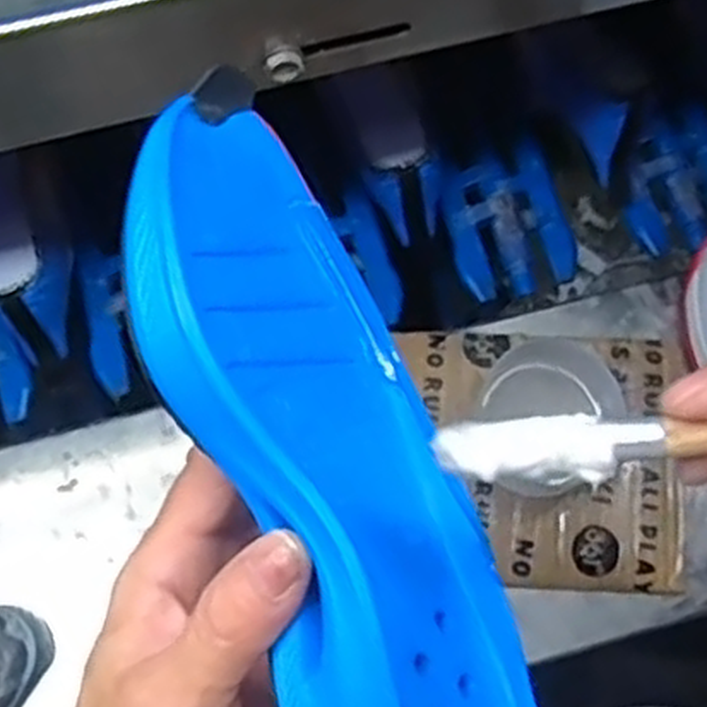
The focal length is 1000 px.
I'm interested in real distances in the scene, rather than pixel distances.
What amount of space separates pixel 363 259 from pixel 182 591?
51.3 centimetres

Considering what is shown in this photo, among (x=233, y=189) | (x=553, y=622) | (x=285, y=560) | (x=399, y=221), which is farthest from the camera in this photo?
(x=399, y=221)

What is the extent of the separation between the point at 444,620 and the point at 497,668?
0.85 inches

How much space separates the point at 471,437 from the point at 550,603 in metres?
0.453

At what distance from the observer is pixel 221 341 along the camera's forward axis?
0.283 metres

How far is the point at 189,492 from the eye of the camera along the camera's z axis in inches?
12.35

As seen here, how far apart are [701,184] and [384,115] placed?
27.4cm

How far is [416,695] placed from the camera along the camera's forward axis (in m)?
0.275

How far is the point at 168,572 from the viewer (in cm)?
30.4

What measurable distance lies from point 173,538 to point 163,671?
49 mm

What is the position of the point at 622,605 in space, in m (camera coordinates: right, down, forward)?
(0.186, 0.174, 0.679)

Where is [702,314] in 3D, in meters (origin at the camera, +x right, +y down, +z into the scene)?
(0.254, -0.028, 0.718)

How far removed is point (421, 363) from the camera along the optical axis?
717mm

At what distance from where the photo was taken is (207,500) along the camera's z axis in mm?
311

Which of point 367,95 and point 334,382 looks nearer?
point 334,382

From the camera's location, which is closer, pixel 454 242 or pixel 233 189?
pixel 233 189

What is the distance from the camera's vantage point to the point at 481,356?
71.7 centimetres

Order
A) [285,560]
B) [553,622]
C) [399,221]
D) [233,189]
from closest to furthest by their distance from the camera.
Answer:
[285,560]
[233,189]
[553,622]
[399,221]

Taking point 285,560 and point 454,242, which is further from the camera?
point 454,242

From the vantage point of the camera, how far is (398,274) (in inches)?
31.08

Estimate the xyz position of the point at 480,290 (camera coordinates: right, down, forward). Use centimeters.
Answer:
(10.0, -4.9, 78.3)

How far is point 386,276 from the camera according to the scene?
78.8 centimetres

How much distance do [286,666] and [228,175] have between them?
147mm
